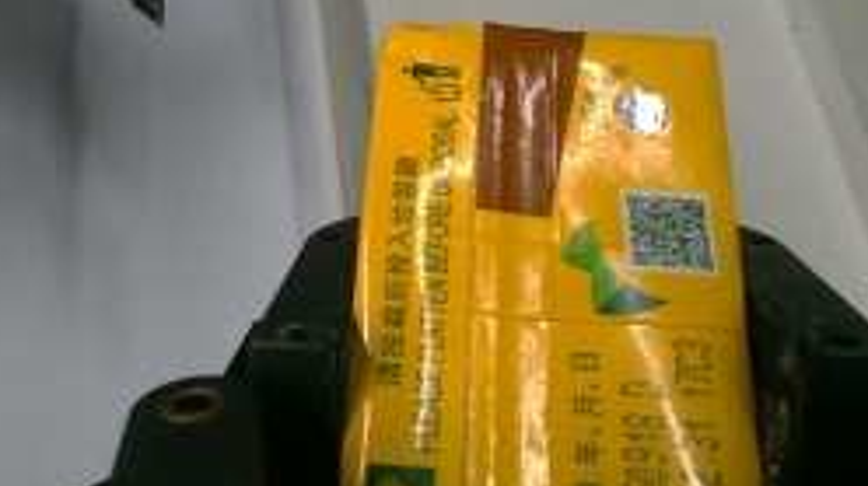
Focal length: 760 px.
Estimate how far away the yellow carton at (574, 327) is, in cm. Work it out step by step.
Actual size ≈ 4.0 cm
Endpoints: (359, 321), (744, 332)
Size in the image = √((744 - 359)² + (332 - 321)²) = 385 px
Distance = focal length × actual size / size in the image = 760 × 4.0 / 385 = 7.9 cm
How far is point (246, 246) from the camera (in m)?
0.275
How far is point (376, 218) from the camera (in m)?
0.084
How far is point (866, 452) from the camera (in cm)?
7.2
